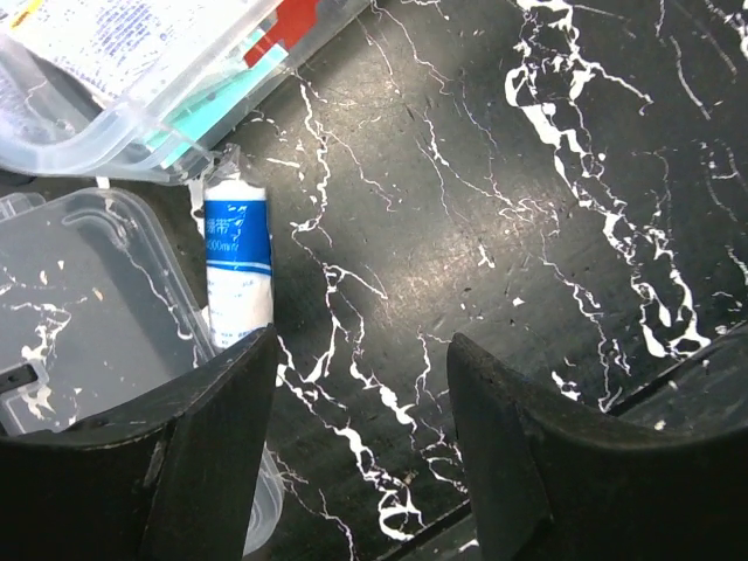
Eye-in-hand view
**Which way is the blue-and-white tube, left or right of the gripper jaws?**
left

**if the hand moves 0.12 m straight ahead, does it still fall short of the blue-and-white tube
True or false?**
False.

